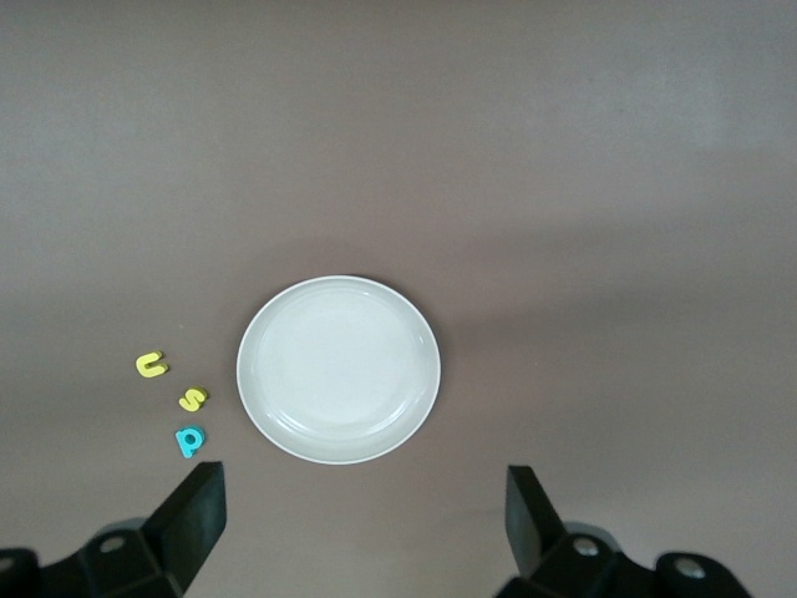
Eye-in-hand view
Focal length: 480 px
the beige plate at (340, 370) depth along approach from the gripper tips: 32.6 cm
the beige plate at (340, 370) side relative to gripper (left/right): left
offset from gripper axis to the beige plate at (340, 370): 4.8 cm left; 4.9 cm down
